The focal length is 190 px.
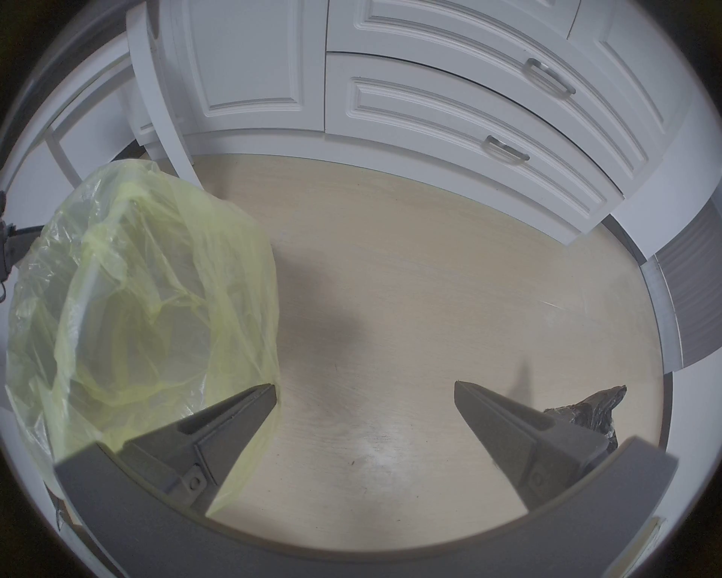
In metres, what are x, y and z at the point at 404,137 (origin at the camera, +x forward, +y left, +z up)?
(0.351, -0.094, 0.326)

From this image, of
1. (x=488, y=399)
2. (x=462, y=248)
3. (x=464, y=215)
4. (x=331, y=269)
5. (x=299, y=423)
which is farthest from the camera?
(x=464, y=215)

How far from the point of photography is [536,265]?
38.6cm

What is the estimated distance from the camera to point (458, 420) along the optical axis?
23.2 centimetres

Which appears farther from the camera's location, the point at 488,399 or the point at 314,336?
the point at 314,336

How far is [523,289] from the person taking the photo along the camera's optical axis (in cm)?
34.6

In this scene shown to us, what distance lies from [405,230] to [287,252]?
22.7 centimetres

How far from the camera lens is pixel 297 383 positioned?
9.31 inches

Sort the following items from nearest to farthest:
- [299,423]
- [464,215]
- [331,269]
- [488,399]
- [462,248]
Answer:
1. [488,399]
2. [299,423]
3. [331,269]
4. [462,248]
5. [464,215]

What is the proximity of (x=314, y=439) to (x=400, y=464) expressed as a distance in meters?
0.12

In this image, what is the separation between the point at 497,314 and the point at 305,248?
36.6 centimetres

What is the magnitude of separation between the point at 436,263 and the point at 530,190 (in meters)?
0.34

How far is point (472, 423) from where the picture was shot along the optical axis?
73 millimetres

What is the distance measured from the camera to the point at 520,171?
1.072ft

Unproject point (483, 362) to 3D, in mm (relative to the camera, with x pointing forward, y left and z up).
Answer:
(272, -196, -118)

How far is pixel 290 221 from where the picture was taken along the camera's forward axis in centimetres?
35.0

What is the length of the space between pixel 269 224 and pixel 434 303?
333 mm

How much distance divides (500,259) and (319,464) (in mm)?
497

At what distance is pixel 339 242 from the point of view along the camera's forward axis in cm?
33.9

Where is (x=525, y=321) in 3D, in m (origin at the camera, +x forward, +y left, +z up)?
(0.313, -0.325, -0.064)

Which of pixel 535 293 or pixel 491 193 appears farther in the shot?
pixel 491 193

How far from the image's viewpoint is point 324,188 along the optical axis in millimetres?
401
